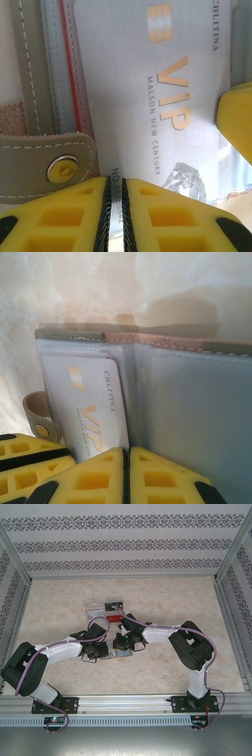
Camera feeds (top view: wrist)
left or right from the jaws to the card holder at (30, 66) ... left
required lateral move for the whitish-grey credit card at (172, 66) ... right
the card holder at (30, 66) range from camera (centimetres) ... 8.1
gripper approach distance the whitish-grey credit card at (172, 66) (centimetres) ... 1.6
